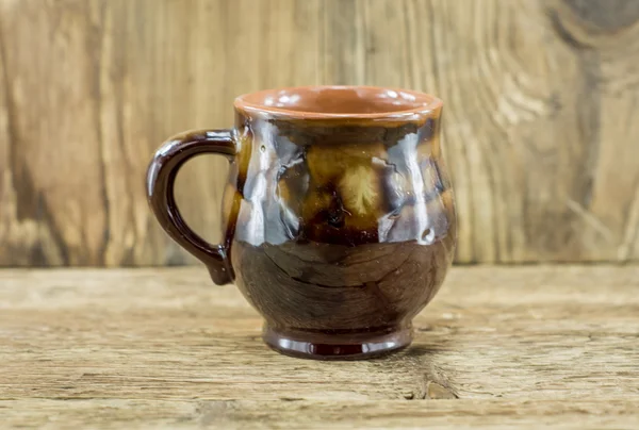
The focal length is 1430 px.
The mug base sits 54 centimeters from the camera.
Straight-line distance, the mug handle near 167,199 to the spot at 476,129: 19 centimeters.
The 3D distance between the mug rim near 370,92 and the mug base near 338,343 comes to 10 centimeters.
